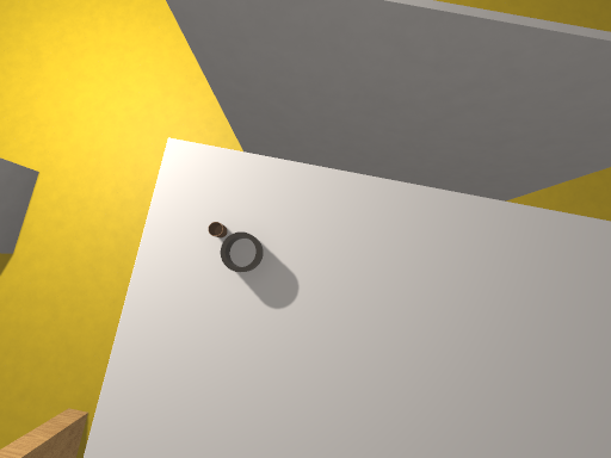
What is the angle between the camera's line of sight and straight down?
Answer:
7 degrees
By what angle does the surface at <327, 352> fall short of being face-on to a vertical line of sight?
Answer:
0 degrees
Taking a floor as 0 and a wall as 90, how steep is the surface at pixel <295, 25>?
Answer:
90 degrees
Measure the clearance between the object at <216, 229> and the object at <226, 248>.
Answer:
1.6 cm
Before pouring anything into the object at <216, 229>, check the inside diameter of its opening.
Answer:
3.4 cm
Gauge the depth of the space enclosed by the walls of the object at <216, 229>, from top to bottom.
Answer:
4.9 cm
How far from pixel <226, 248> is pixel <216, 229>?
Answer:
7.7 cm
